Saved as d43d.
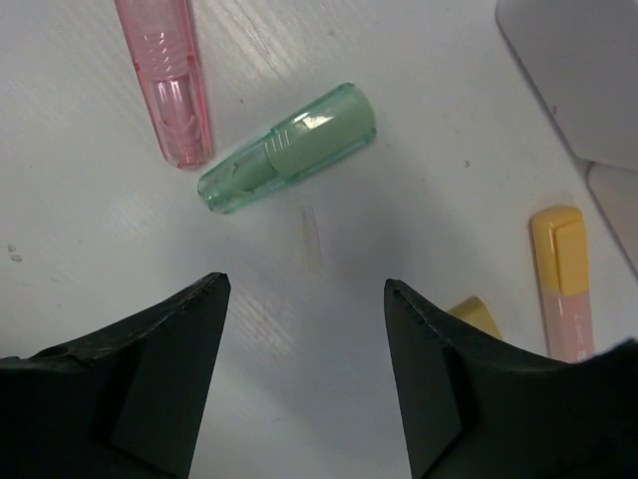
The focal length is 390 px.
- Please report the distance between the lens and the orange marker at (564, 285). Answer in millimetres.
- 200 mm
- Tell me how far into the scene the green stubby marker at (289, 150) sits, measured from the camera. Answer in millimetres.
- 169 mm
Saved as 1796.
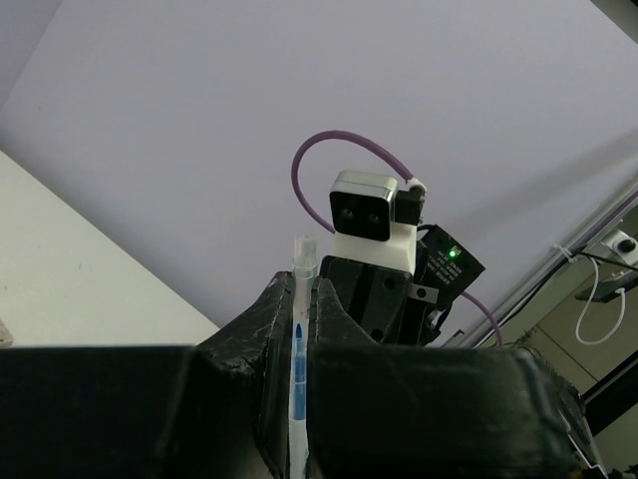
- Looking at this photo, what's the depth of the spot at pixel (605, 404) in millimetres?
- 2759 mm
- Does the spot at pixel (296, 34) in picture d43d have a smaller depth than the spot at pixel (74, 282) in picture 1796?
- Yes
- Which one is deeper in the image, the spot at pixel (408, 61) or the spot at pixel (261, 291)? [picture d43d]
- The spot at pixel (261, 291)
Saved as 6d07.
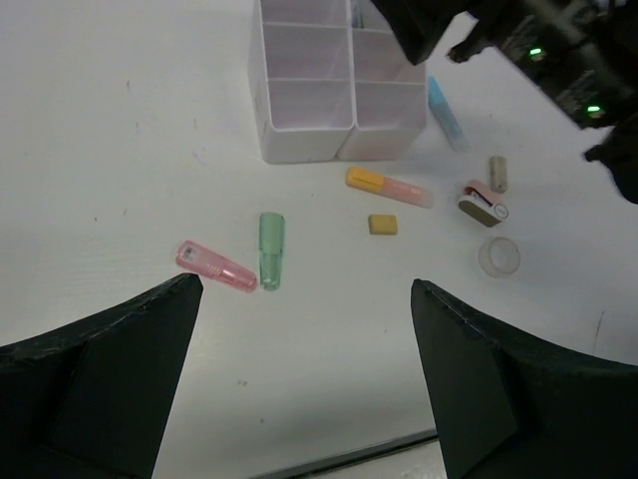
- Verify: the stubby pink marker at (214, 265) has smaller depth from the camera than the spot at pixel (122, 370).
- No
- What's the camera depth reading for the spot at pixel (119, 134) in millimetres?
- 429 mm
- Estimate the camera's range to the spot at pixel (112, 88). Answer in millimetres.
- 444 mm
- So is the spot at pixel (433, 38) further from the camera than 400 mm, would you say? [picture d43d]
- No
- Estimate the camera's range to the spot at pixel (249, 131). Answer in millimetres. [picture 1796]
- 731 mm
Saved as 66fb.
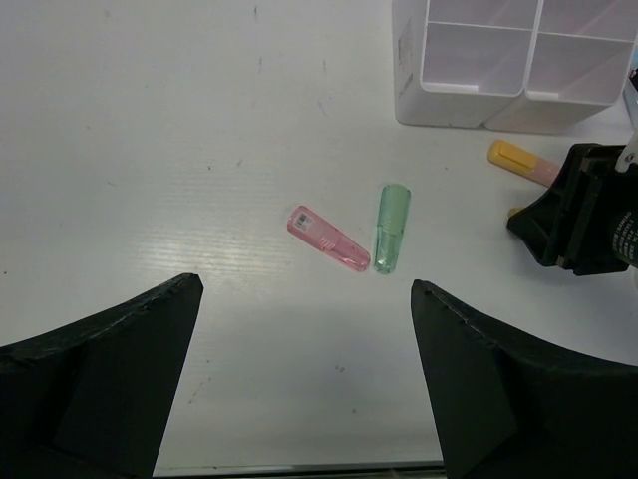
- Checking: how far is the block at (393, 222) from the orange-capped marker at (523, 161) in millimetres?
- 150 mm
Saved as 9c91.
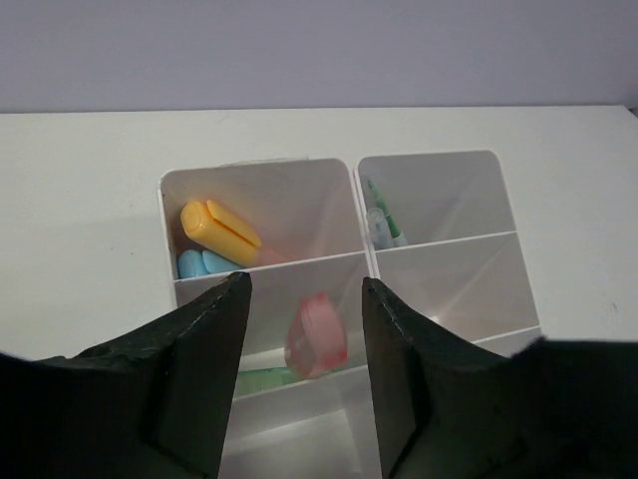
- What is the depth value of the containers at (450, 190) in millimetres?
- 248 mm
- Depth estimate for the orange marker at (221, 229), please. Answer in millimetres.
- 195 mm
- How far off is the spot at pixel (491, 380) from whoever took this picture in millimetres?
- 42 mm
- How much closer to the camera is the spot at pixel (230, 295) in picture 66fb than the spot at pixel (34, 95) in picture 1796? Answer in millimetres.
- 395 mm
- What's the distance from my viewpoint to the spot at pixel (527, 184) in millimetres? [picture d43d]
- 197 mm
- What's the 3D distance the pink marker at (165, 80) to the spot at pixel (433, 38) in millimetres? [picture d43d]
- 115 mm
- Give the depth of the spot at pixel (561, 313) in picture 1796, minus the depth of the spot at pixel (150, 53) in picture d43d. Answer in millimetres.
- 3218 mm
